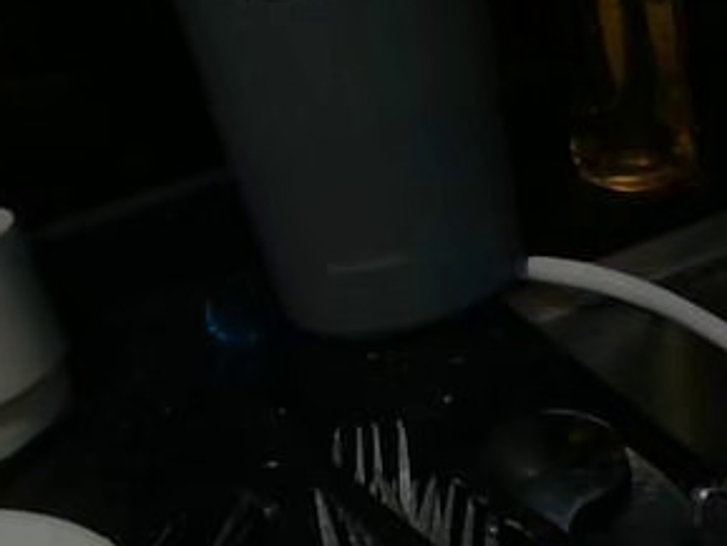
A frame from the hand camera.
- For this image, is point (225, 142) less than 0.2 meters away from the camera? Return a boolean.
- False
- Point (391, 378) and point (401, 439): which of them is farther from the lens?
- Point (391, 378).
- nearer the camera? point (632, 464) or point (682, 114)
- Point (632, 464).
- Is it more than 0.9 meters from the camera to point (242, 117)? Return a boolean.
- False
- Depth to point (340, 388), please. Use meters.
- 0.388 meters.
- If I drew a straight line from point (401, 439) to point (682, 114), how long would it be (meters)?
- 0.269 meters.
- What's the length of the vector from point (225, 142) to point (391, 378) (meters)?
- 0.110 meters.
